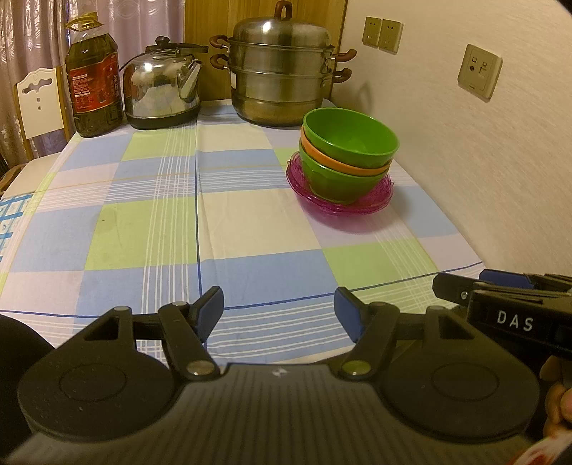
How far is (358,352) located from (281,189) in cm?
41.4

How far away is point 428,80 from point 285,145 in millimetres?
365

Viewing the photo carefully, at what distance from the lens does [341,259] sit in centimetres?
36.7

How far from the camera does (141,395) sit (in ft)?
0.153

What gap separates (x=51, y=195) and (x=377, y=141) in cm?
64.0

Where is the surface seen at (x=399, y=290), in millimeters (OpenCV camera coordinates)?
(167, 88, 334)

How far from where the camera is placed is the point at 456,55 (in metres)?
0.347

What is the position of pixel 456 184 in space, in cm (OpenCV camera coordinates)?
(34.8, -8.3, 43.5)

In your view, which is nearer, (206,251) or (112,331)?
(112,331)

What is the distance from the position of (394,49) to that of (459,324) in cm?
68.4

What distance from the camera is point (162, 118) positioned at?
1.984 ft

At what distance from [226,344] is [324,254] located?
18.3cm

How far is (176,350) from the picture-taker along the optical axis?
6.6 cm

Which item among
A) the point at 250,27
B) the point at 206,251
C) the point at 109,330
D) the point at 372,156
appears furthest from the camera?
the point at 250,27

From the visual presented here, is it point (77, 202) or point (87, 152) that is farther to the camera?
point (87, 152)

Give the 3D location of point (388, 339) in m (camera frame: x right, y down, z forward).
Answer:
(0.033, 0.034, 0.070)

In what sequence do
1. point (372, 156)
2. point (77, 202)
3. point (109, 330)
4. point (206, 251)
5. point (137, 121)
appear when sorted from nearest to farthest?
1. point (109, 330)
2. point (372, 156)
3. point (206, 251)
4. point (77, 202)
5. point (137, 121)

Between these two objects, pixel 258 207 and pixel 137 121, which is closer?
pixel 258 207

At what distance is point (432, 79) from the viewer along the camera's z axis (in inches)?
17.02

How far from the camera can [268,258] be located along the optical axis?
35.6 centimetres

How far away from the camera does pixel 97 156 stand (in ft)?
1.669

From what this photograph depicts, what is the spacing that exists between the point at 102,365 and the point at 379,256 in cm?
37.8

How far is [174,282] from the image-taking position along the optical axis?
0.316 meters
